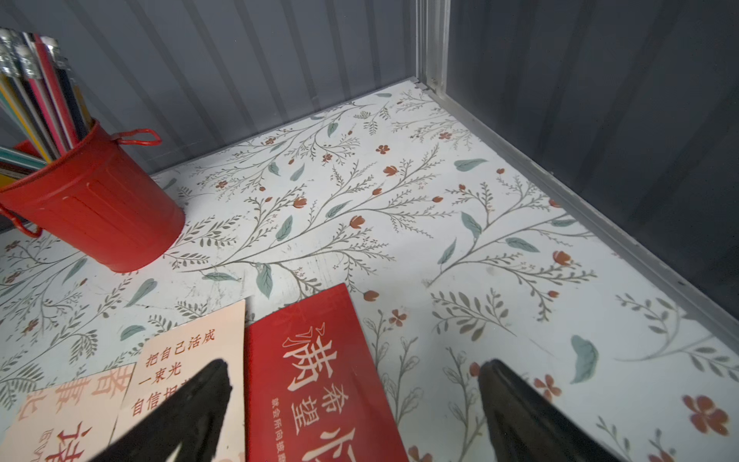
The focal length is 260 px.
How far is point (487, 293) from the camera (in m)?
0.187
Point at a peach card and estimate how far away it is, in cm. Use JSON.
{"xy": [62, 426], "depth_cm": 18.7}
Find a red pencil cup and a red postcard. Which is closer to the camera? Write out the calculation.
Red pencil cup: at (91, 198), depth ≈ 22.0 cm
Red postcard: at (319, 409), depth ≈ 16.1 cm
Comparison: 16.1 < 22.0
Closer to the camera: red postcard
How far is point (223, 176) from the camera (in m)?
0.345
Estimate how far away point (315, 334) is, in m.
0.191
